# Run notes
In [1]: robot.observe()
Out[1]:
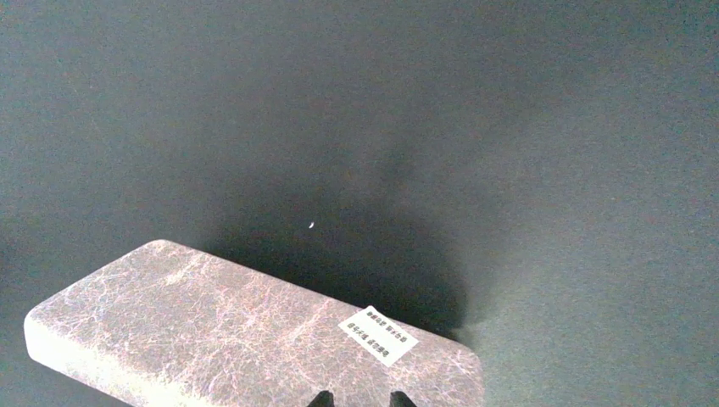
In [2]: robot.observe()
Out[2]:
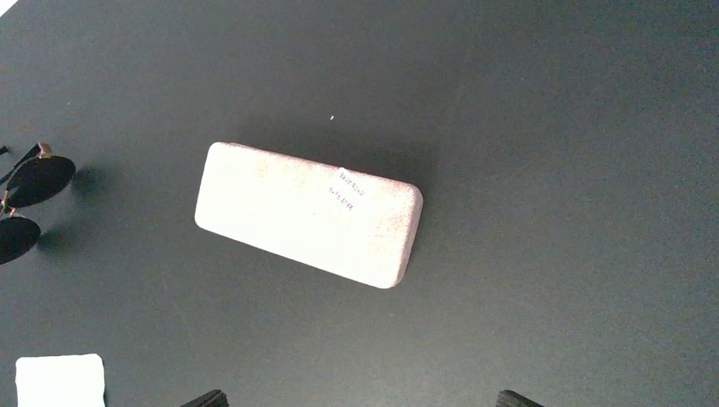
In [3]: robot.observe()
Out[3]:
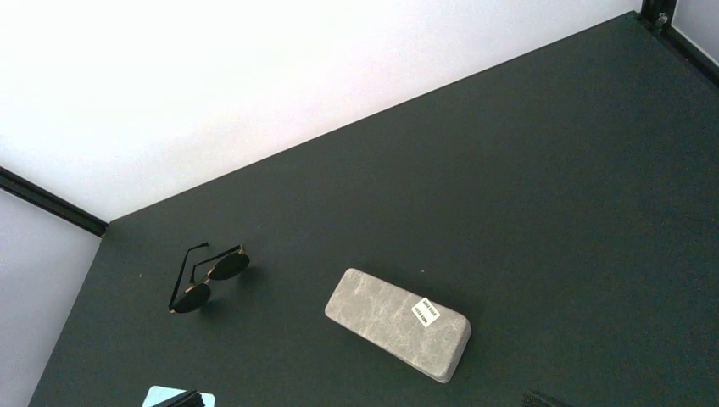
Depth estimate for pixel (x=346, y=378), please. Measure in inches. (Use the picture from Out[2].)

That's 10.3 in.

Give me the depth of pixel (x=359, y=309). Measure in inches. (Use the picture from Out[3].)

It's about 16.5 in away.

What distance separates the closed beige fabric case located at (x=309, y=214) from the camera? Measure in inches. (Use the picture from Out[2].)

9.4 in, roughly.

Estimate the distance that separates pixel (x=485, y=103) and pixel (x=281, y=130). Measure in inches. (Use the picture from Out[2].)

~6.0 in

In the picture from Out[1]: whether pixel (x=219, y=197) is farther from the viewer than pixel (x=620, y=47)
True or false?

True.

